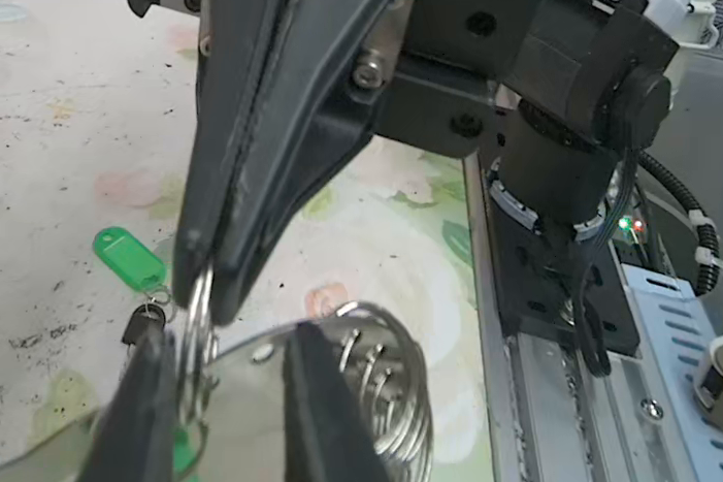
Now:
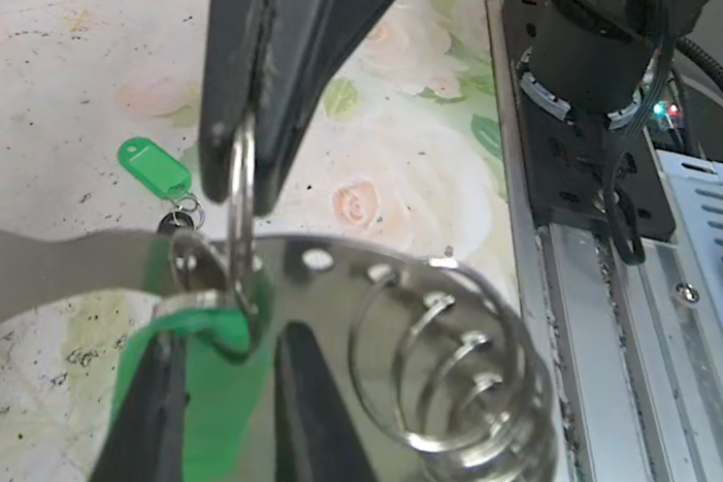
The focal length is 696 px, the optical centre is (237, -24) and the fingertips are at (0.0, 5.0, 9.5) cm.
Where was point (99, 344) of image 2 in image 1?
[64, 437]
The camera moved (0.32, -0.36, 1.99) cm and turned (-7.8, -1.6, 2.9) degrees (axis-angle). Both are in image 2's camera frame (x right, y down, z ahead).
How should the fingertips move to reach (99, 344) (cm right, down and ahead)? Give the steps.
Match in image 1: (64, 437)
Lens distortion: small, but non-square pixels can throw off triangulation
Depth by eye: about 30.4 cm
Right of the camera: about -6.0 cm
Down from the camera: about 15.1 cm
Offset = (right, down, depth) - fingertips = (-6.0, 15.1, 30.4) - (0.0, 5.0, 9.5) = (-6.0, 10.1, 20.9) cm
Between the fingers? no
